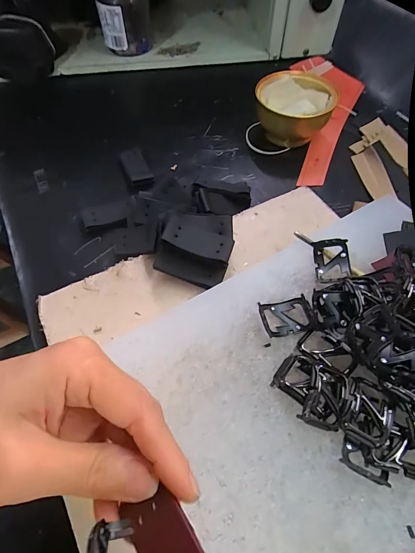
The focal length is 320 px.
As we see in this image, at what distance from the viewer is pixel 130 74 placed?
0.53 metres

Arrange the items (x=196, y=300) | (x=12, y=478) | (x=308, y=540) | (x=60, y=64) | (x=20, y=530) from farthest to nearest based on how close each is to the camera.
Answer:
(x=60, y=64)
(x=20, y=530)
(x=196, y=300)
(x=308, y=540)
(x=12, y=478)

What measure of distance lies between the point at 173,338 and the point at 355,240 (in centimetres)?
18.5

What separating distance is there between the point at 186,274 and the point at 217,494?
0.519ft

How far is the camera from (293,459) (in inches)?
7.66

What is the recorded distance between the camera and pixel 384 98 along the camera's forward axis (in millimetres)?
468

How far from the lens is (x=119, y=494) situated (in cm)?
13.2

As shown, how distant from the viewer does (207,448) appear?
197mm

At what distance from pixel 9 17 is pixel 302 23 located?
0.46 meters

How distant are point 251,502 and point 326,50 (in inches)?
26.12

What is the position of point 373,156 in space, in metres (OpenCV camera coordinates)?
(0.210, -0.152, 0.401)

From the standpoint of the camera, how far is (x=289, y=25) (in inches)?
19.83

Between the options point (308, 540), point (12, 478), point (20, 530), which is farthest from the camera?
point (20, 530)

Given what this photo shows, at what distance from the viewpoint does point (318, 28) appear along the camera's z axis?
51.5 cm

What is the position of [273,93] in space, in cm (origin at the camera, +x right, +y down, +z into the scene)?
(8.8, -24.6, 42.3)

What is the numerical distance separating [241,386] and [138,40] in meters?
0.57

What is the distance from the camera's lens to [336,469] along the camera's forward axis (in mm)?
192

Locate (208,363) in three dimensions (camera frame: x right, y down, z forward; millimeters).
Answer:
(1, 62, 225)

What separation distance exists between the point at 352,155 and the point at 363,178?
4.5 centimetres

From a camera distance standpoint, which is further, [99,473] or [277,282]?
[277,282]

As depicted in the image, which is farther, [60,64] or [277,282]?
[60,64]

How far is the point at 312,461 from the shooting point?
0.19m
